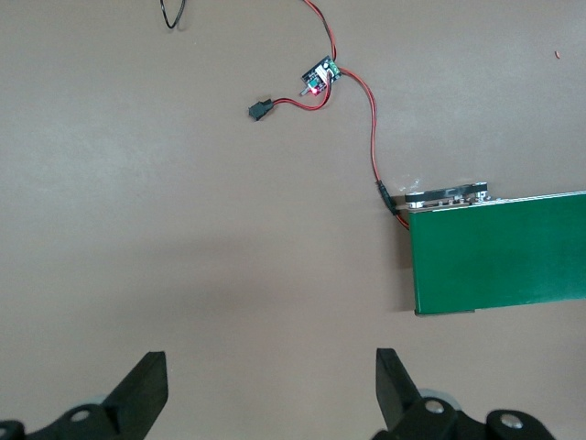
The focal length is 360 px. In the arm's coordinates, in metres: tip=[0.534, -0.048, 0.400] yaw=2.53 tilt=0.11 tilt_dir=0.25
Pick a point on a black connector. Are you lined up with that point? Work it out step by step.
Black connector: pixel (259, 109)
Going straight down, the gripper lands at: (308, 218)
Offset right in the picture ≈ -0.070 m
Offset up in the picture ≈ 0.168 m
Picture right, in the arm's axes = (cos(yaw), sin(yaw)) = (cos(2.53), sin(2.53)) = (-0.819, 0.574)
Picture up, in the arm's axes = (-sin(yaw), cos(yaw)) = (-0.574, -0.819)
Move = offset right × picture right + offset up × picture up = -0.070 × (-0.819, 0.574) + 0.168 × (-0.574, -0.819) = (-0.039, -0.178) m
Goal = tip + move = (0.534, -0.048) + (-0.039, -0.178) = (0.495, -0.226) m
Distance to move = √((-0.039)² + (-0.178)²) = 0.182 m
Lined up (within 0.02 m)? 0.182 ≥ 0.02, so no
